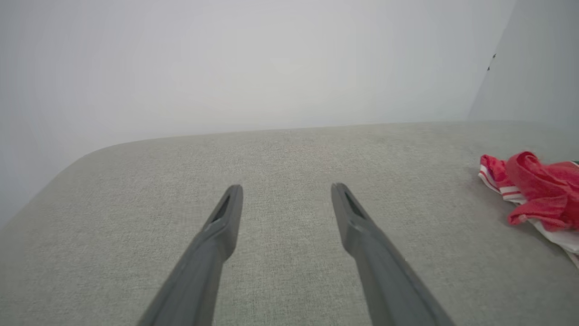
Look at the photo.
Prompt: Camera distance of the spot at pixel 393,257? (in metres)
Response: 0.066

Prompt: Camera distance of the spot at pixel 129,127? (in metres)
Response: 0.559

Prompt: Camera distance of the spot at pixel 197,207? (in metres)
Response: 0.259

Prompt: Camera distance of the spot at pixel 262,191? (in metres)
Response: 0.279

